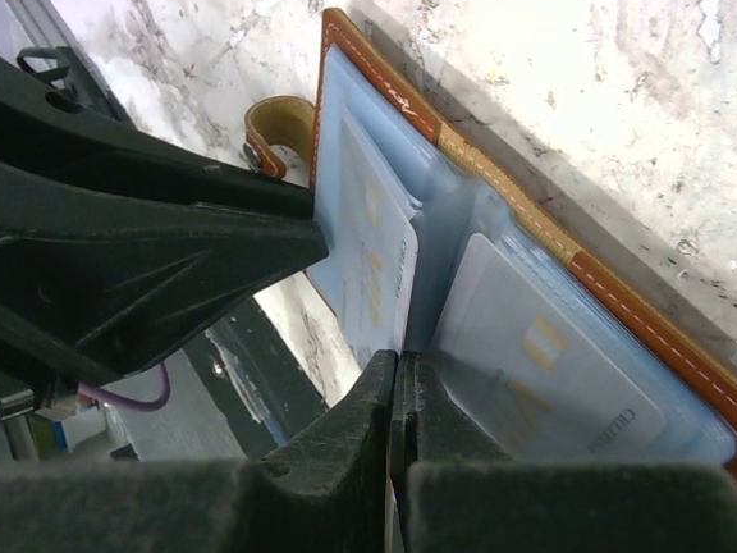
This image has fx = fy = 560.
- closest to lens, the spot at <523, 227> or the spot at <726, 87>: The spot at <726, 87>
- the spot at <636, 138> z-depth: 4 inches
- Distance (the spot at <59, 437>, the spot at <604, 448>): 96 inches
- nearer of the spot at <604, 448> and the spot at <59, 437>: The spot at <604, 448>
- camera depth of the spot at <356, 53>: 6 inches
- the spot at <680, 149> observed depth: 4 inches
